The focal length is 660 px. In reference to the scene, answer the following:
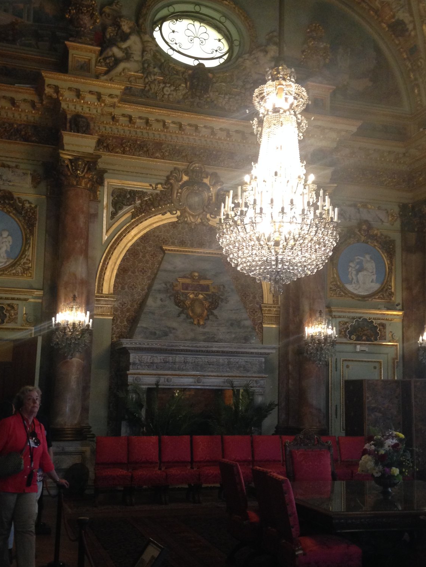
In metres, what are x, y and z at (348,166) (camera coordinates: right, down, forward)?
(2.45, -2.11, 11.81)

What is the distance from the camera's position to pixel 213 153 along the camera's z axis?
1122cm

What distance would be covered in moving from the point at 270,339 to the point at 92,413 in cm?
319

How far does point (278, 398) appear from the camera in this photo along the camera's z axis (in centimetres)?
1094

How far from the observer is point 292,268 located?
7.31 metres

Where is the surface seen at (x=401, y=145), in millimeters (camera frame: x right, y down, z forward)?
(3366, -2462, 11672)

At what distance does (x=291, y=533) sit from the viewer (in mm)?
4482

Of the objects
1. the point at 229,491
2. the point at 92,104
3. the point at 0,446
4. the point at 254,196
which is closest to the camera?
the point at 0,446

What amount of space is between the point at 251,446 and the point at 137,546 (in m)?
3.48

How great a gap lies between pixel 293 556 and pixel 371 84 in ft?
31.9

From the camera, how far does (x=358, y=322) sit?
1150cm

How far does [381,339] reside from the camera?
38.0 ft

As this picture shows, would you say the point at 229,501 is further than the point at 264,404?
No

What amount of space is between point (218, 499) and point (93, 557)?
12.1ft

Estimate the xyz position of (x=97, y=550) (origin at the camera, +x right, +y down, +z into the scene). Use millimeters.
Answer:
(-1048, 2426, 5938)

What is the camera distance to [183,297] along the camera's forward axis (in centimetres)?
1068

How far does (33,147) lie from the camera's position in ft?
34.7

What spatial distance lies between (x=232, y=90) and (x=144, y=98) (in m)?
1.53

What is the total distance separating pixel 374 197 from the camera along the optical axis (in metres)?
11.9

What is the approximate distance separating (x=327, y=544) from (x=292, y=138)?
458 cm

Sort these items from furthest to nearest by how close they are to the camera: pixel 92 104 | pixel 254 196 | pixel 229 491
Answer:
pixel 92 104
pixel 254 196
pixel 229 491

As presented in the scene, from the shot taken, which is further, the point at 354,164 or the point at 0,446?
the point at 354,164
